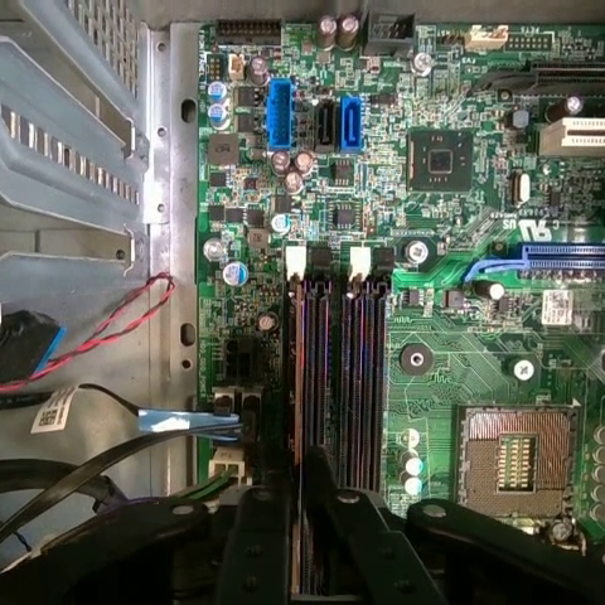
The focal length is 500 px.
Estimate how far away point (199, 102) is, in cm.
17.6
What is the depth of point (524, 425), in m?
0.183
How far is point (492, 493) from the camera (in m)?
0.184
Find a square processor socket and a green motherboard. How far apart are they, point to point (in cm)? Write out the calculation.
Square processor socket: pixel (516, 466), depth ≈ 18.5 cm
Green motherboard: pixel (507, 347), depth ≈ 18.2 cm
Offset in the image plane ≈ 4.5 cm
Depth offset = 18.5 - 18.2 = 0.3 cm
Straight-line distance = √(offset in the image plane² + depth offset²) = √(4.5² + 0.3²) = 4.5 cm
